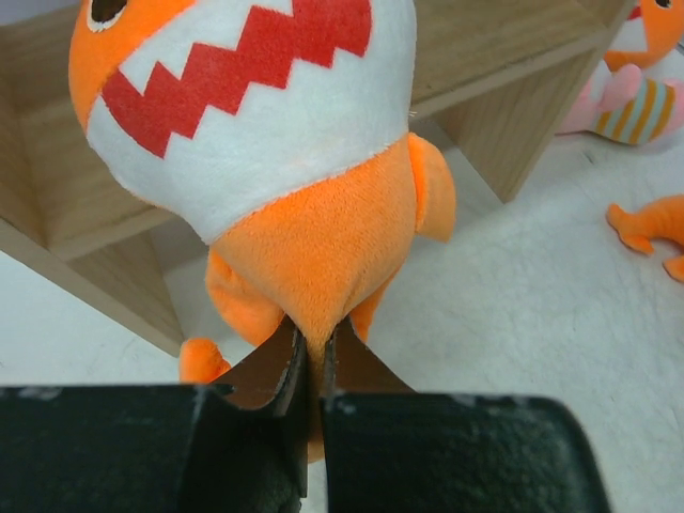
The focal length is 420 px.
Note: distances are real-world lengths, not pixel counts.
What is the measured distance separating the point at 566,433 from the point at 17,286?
1.782 ft

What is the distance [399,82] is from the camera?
12.7cm

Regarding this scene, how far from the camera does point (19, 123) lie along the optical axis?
248 millimetres

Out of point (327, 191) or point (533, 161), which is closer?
point (327, 191)

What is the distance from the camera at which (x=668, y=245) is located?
443 millimetres

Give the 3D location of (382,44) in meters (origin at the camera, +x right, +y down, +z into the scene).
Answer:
(0.012, -0.062, 0.119)

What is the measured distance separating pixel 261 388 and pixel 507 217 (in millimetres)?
444

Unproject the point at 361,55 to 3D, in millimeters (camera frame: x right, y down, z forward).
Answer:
(6, -57, 116)

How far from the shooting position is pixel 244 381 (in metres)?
0.079

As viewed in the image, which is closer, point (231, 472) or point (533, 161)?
point (231, 472)

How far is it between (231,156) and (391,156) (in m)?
0.047

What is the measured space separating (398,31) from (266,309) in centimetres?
9.3

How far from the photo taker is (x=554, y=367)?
0.392 m

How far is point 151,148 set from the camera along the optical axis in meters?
0.118

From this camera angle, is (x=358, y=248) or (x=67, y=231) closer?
(x=358, y=248)

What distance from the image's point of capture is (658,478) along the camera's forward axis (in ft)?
1.149

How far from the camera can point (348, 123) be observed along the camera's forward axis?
11.6 cm
